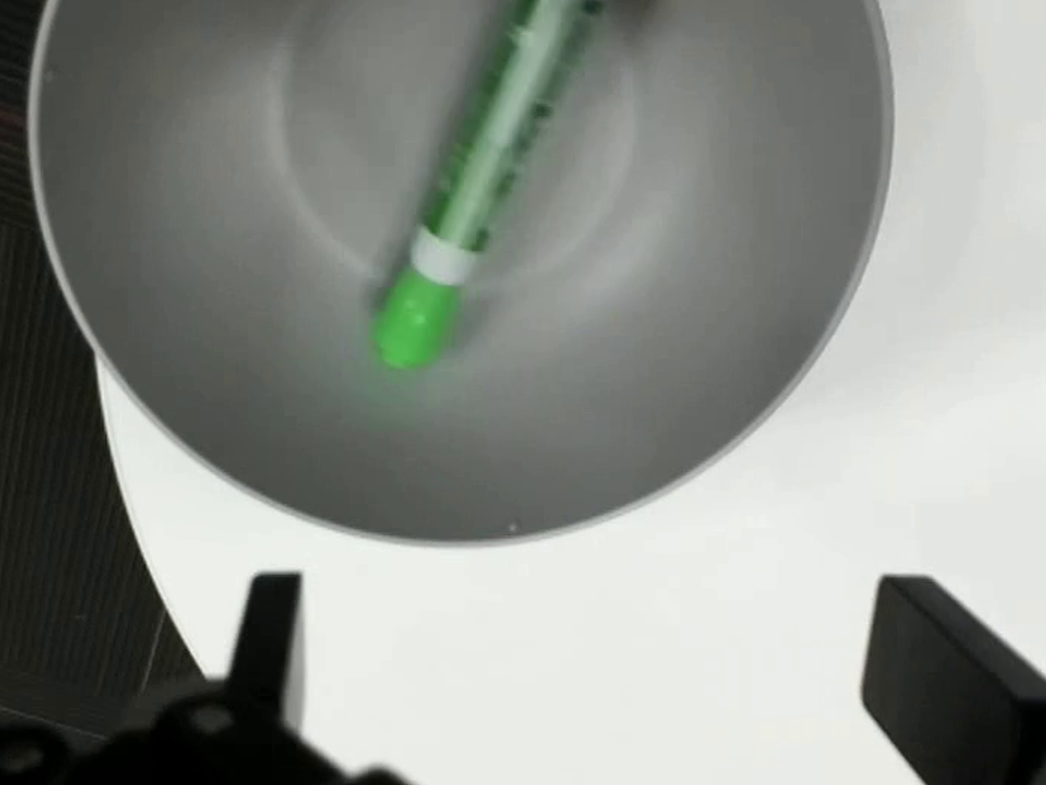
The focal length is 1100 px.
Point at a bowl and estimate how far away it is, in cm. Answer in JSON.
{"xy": [699, 310], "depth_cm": 27.3}
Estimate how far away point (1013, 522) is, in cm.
33.5
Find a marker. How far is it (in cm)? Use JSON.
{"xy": [499, 139], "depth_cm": 26.5}
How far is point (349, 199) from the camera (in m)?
0.294
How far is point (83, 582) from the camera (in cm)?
134.1
